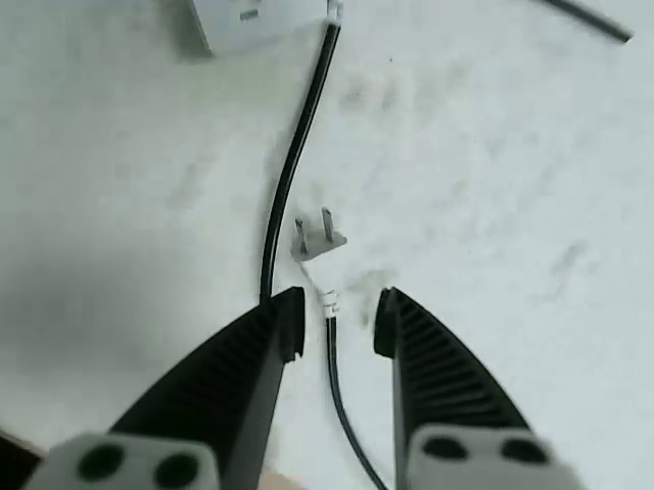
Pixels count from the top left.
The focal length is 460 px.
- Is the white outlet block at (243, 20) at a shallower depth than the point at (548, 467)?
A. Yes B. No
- B
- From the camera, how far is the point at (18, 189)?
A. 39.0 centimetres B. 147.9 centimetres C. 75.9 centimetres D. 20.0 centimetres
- D
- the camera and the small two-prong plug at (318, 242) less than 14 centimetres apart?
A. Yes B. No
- B
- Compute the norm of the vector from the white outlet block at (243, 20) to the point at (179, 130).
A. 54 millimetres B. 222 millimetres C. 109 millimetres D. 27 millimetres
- A
